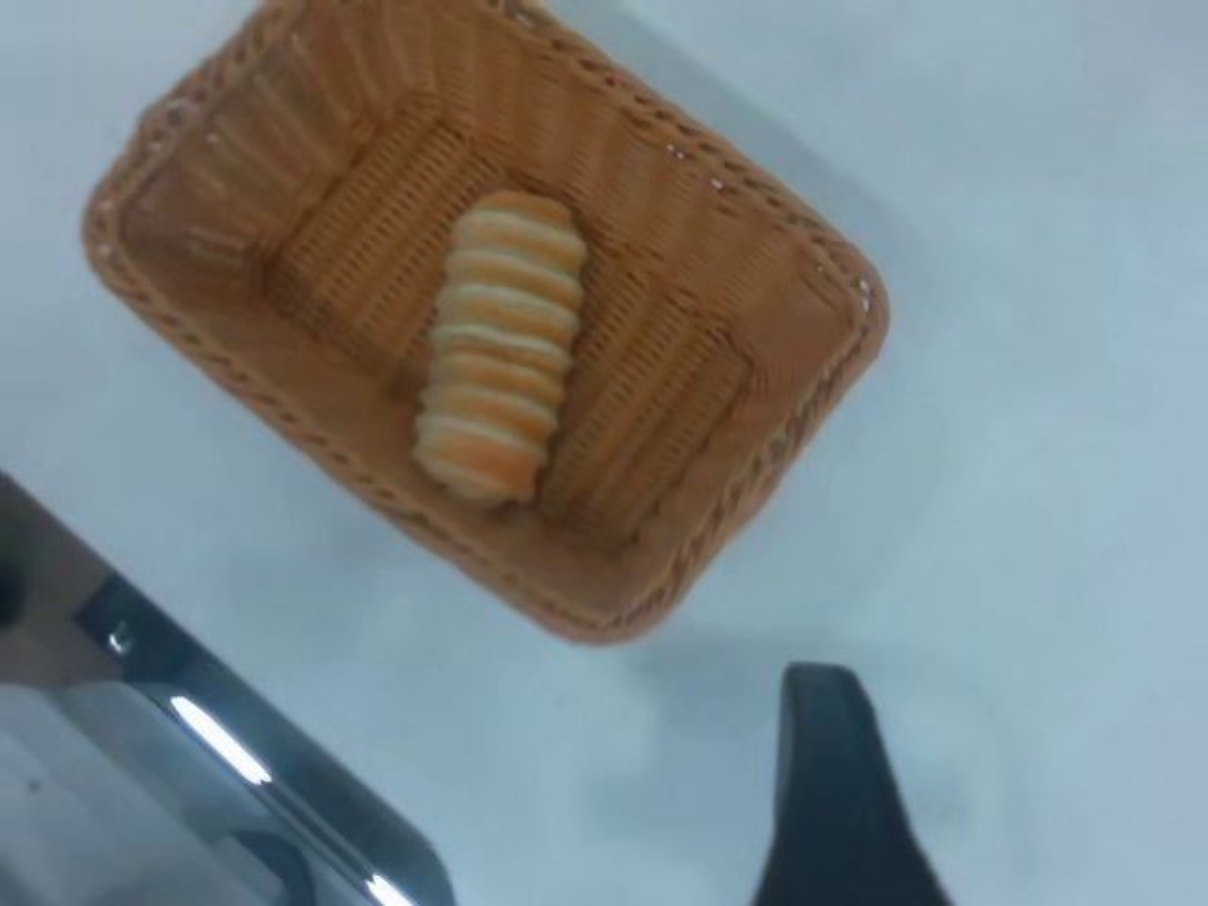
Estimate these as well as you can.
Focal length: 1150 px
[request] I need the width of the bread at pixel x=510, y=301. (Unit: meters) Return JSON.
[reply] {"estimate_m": 0.062}
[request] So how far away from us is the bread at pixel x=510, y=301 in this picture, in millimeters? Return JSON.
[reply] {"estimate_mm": 502}
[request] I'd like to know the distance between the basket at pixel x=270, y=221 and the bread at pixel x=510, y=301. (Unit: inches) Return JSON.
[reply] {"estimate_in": 5.3}
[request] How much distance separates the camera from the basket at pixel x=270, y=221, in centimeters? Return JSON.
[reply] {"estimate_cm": 55.2}
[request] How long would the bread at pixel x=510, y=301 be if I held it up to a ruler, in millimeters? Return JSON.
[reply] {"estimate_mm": 147}
